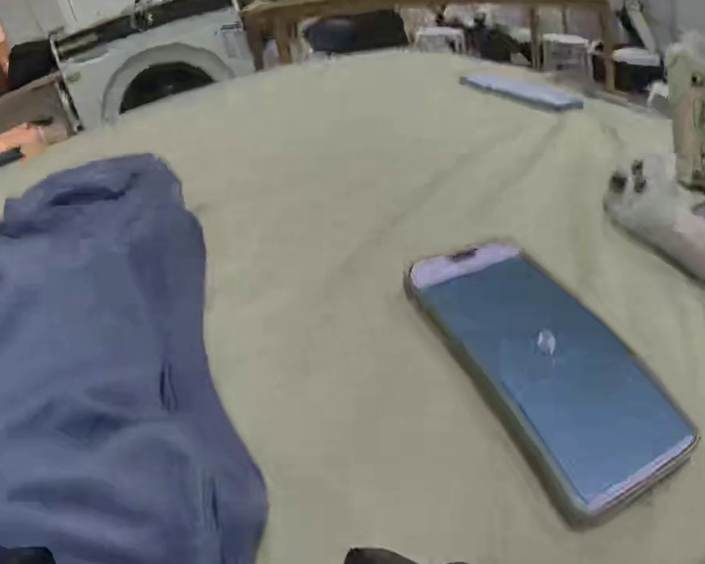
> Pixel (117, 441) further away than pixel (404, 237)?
no
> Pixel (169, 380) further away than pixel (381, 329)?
no
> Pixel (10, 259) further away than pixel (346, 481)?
yes
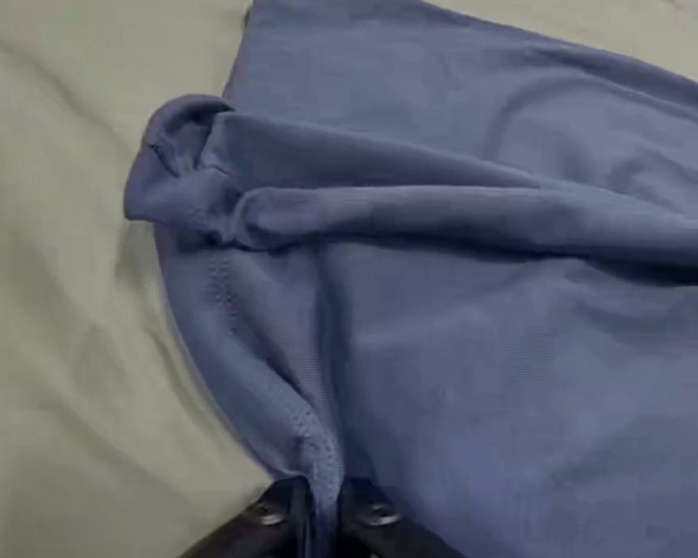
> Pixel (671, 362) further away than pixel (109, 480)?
yes
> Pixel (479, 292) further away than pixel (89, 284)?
yes
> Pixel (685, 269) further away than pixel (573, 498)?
yes
